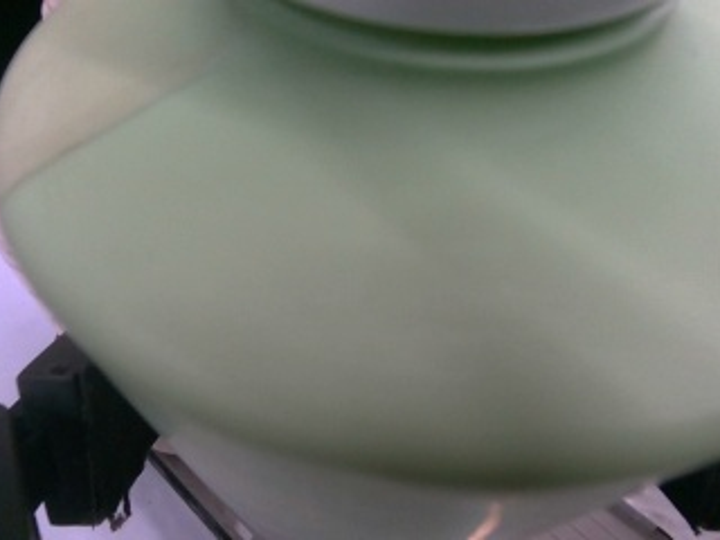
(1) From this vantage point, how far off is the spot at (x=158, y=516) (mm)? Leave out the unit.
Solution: 224
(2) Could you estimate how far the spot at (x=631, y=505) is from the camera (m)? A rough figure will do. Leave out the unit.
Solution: 0.25
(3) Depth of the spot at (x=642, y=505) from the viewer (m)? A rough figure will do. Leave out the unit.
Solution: 0.25
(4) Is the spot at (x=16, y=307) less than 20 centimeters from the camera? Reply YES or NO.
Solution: NO
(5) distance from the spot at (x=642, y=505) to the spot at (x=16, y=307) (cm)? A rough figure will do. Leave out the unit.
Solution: 36
